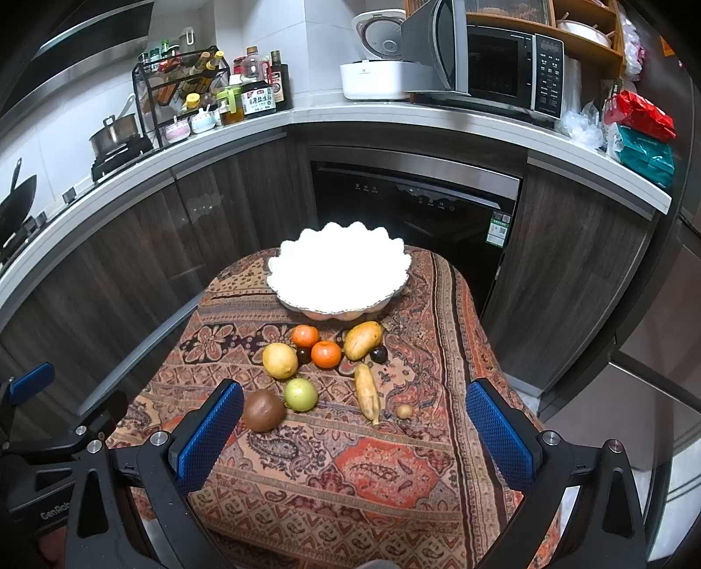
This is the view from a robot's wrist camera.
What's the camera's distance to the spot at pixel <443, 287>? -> 54.5 centimetres
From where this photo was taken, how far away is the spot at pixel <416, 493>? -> 26.9 centimetres
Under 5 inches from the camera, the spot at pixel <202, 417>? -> Yes
